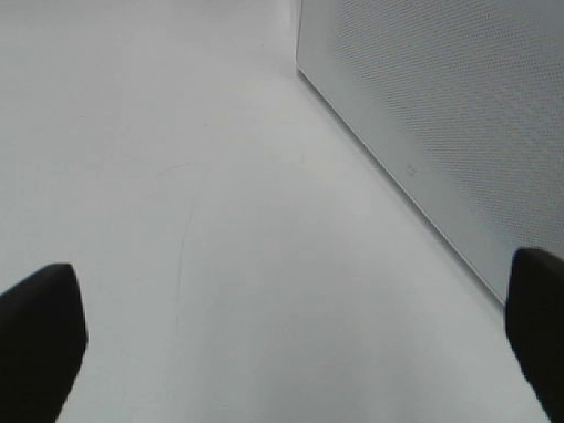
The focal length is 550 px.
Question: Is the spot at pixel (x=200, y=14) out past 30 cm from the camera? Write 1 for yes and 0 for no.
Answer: 1

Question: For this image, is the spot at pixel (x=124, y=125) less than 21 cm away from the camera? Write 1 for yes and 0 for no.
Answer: 0

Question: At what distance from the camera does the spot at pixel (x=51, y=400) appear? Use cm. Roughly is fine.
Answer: 11 cm

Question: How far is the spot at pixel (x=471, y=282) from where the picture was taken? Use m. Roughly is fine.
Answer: 0.40 m

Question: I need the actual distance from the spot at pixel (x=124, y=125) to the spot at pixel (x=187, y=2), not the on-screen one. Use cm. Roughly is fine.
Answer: 20 cm

